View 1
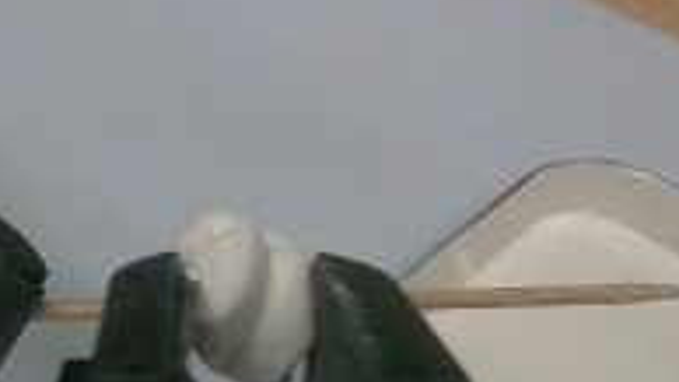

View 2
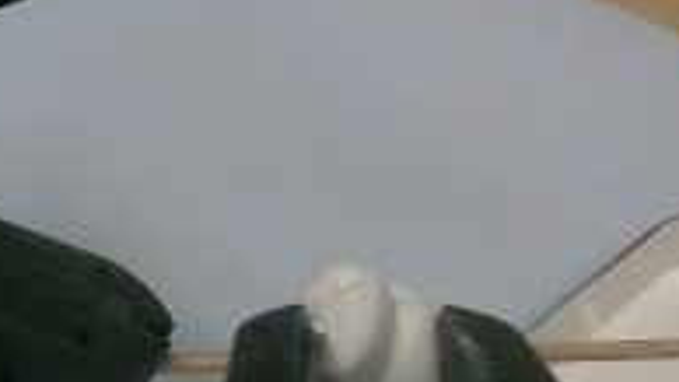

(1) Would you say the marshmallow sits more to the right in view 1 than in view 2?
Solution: no
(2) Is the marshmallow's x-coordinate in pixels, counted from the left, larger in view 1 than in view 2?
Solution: no
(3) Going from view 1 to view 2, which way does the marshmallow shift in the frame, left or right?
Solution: right
